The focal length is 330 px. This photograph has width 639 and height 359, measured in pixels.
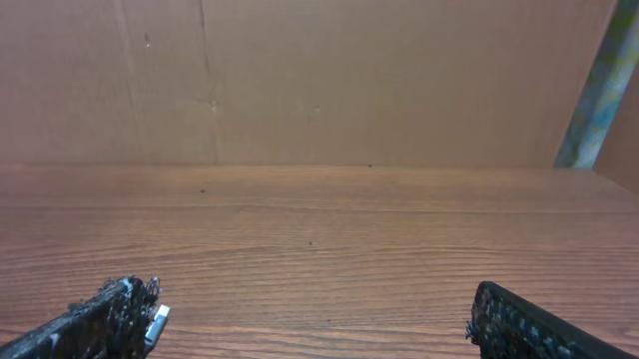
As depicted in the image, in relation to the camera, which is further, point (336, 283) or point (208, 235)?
point (208, 235)

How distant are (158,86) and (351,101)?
0.35 meters

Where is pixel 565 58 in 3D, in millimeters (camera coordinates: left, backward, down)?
(-434, -559, -209)

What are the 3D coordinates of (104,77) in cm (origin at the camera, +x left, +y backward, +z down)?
(37.8, -57.2, -18.0)

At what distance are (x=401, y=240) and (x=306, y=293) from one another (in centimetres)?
15.2

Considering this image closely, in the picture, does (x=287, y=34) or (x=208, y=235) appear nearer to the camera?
(x=208, y=235)

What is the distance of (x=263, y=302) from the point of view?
1.076 feet

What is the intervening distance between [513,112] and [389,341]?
510 millimetres

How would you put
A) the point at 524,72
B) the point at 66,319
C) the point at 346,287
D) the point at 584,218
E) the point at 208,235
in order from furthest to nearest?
the point at 524,72, the point at 584,218, the point at 208,235, the point at 346,287, the point at 66,319

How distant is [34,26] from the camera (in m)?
0.54

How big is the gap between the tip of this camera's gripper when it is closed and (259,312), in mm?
248

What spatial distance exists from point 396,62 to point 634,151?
43.6 centimetres

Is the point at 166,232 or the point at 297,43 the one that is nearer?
the point at 166,232

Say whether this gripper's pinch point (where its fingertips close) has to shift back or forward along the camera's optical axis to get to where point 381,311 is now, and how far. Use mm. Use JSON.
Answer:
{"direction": "forward", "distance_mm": 224}

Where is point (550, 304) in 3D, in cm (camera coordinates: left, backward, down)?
(-23.9, -32.7, 12.9)

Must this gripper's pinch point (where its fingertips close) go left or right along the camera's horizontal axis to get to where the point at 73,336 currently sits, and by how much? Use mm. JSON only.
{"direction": "left", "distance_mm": 48}

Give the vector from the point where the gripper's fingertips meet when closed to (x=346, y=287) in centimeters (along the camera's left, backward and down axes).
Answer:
(-3.3, -25.2, 8.3)

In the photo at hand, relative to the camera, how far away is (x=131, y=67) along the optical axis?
0.56m

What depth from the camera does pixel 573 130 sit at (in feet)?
2.01

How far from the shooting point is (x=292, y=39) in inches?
21.55

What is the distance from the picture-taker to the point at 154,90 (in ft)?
1.91

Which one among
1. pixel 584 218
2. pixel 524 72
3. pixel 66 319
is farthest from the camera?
pixel 524 72

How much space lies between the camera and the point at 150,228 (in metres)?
0.44

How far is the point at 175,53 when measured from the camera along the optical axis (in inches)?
21.90

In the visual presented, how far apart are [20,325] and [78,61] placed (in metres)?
0.45

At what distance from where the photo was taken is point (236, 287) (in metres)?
0.34

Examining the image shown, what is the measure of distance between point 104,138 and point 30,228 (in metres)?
0.23
